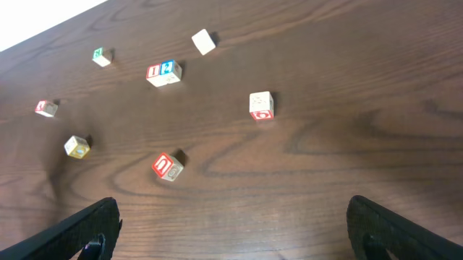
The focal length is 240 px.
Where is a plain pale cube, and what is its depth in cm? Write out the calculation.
Pixel: (203, 42)
Opposite edges: (197, 33), (209, 50)
Span in the image = √((209 − 197)² + (50 − 33)²) = 21 px
Physical span ≈ 3.8 cm
Depth = focal length × physical span ÷ span in the image = 240 × 3.8 ÷ 21 = 43.4 cm
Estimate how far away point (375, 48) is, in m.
0.332
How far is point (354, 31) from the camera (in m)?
0.355
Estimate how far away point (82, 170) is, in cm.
46.6
